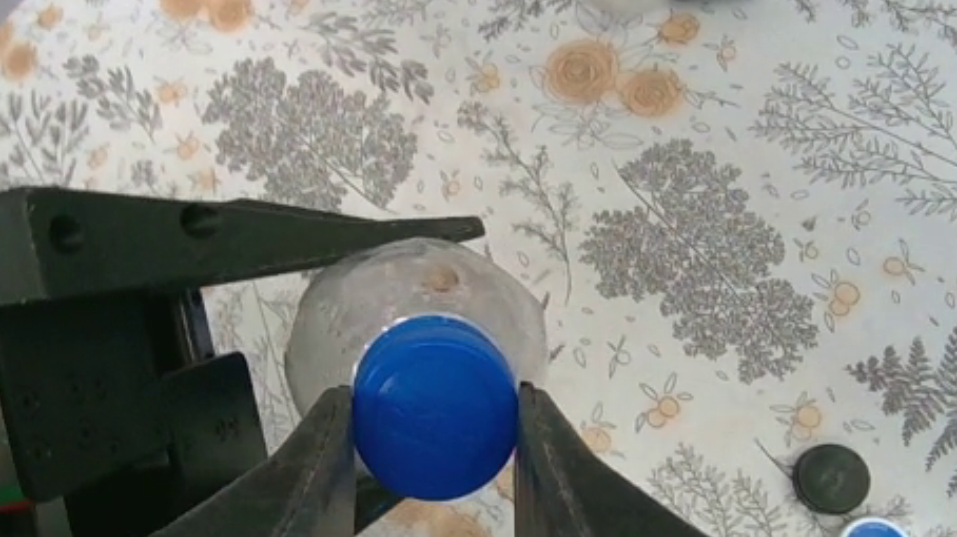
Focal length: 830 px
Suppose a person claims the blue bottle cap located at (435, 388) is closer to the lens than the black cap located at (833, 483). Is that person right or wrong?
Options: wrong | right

right

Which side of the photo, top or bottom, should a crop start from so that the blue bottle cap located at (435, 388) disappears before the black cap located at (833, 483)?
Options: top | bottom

top

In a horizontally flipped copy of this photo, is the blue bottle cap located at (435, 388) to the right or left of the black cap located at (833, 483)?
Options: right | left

right

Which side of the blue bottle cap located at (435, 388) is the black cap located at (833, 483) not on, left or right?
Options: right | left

left

